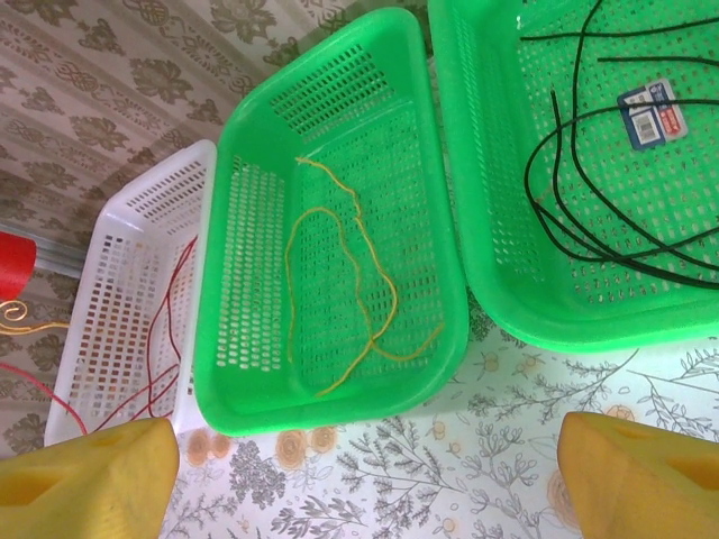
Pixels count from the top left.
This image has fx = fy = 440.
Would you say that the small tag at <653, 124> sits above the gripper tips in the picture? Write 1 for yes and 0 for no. 1
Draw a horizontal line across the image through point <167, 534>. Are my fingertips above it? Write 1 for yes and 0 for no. 1
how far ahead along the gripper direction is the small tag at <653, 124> 269 millimeters
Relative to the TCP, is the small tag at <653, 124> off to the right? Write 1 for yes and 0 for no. 1
